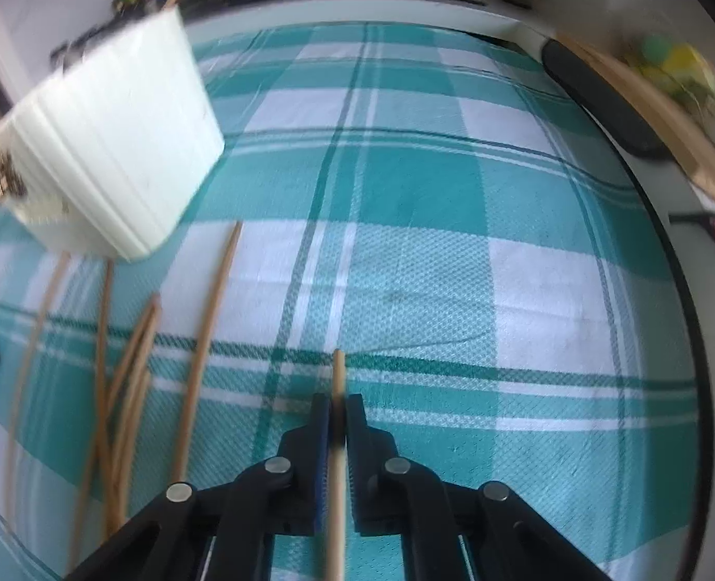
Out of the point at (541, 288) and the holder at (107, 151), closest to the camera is the holder at (107, 151).
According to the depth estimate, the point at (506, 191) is 185 mm from the camera.
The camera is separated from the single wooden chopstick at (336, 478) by 108 mm.
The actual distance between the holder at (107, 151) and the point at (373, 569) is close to 223 mm.
